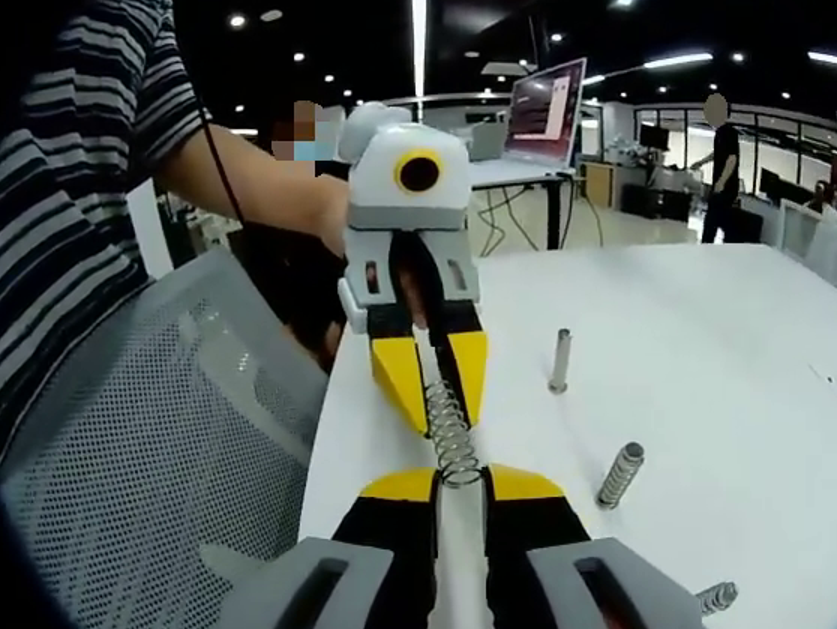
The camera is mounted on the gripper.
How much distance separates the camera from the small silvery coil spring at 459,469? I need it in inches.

It's about 4.8 inches away.

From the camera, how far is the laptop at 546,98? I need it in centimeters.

Depth: 54.4 centimeters.

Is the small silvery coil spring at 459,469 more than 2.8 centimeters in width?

No.

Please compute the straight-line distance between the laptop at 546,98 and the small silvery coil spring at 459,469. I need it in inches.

The distance is about 29.2 inches.

